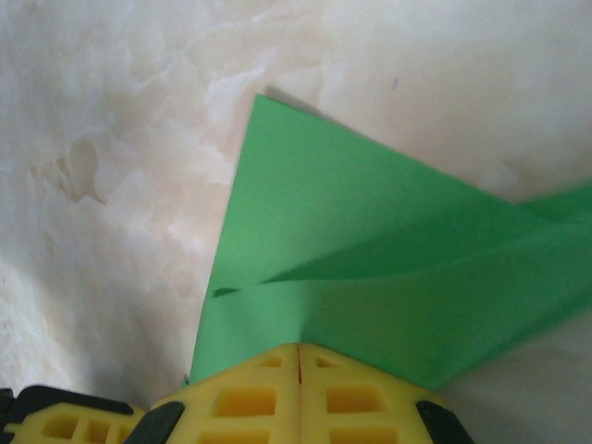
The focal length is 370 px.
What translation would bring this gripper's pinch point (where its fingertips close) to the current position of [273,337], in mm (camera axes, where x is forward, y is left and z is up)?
(5, 7, 5)

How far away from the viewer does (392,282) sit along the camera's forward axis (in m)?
0.075

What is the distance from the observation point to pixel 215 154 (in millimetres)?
104

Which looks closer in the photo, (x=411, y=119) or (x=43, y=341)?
(x=411, y=119)

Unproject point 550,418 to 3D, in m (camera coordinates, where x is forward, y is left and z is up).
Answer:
(0.063, -0.044, -0.034)

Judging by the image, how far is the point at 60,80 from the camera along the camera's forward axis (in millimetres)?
155

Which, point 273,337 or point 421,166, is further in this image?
point 273,337

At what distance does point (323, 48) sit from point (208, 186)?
0.166 feet

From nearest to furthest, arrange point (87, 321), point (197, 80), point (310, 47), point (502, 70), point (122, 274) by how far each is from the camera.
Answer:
1. point (502, 70)
2. point (310, 47)
3. point (197, 80)
4. point (122, 274)
5. point (87, 321)

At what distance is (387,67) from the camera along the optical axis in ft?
0.232

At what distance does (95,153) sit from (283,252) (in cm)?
10.1

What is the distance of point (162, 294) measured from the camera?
13.1cm

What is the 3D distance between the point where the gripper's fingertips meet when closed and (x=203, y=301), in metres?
0.041

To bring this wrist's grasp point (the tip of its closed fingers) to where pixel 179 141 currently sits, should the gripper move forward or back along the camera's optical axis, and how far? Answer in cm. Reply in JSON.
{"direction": "forward", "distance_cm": 1.9}

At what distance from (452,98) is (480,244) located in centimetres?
2.7

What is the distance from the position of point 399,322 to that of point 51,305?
0.204 metres

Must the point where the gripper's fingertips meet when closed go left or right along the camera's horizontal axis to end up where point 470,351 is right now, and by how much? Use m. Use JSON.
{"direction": "right", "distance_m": 0.032}

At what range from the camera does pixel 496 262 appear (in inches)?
2.49

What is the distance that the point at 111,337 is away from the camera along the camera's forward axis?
16.2 cm

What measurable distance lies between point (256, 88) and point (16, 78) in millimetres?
167

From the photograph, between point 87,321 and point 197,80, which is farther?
point 87,321

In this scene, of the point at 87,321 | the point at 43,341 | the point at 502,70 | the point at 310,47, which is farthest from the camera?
the point at 43,341

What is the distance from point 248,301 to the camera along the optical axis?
102 millimetres

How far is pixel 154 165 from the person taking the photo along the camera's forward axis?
0.401ft

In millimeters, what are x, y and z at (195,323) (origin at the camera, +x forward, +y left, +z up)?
(122, 34, -33)

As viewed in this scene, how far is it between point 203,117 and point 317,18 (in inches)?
1.69

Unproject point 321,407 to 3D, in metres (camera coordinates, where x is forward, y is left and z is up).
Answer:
(0.063, -0.004, -0.031)
